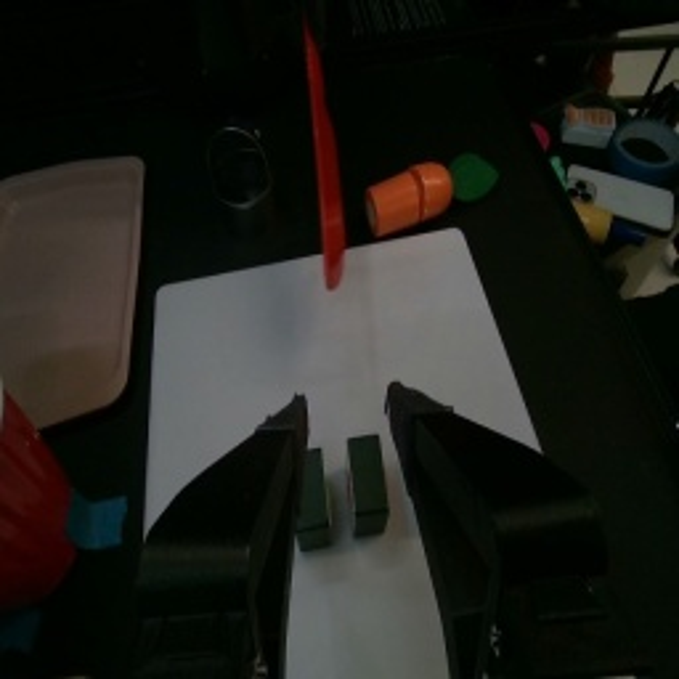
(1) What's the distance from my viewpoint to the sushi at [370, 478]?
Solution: 9.2 in
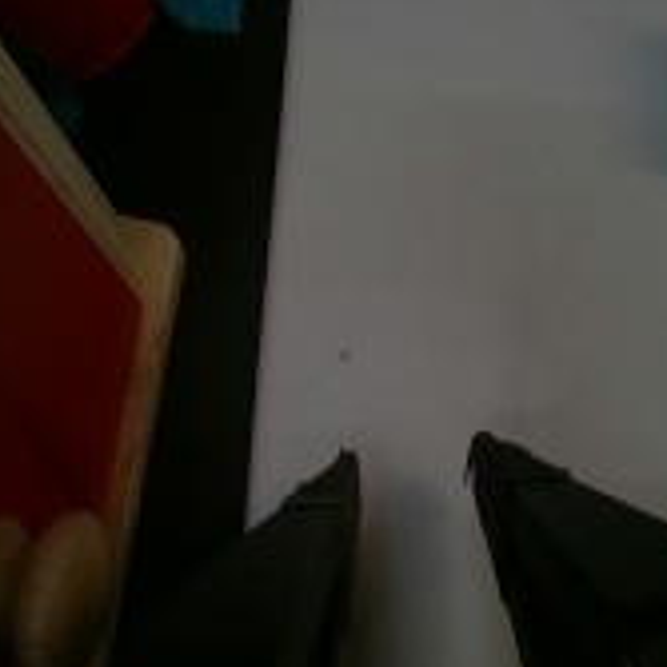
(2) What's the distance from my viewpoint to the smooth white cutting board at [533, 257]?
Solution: 6.8 in
